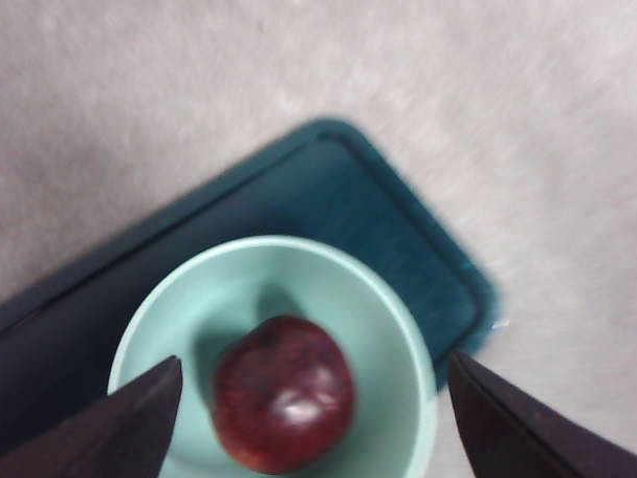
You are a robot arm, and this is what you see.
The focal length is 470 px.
Along the approach direction, how far must the gripper still advance to reach the pale green bowl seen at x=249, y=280? Roughly 4 in.
would 0.77 in of forward travel leave the gripper short of the dark maroon plum Yes.
Is the pale green bowl on the left or right of the gripper as seen in the photo? Left.
Looking at the image, is the dark maroon plum situated on the gripper's left or right? Left.
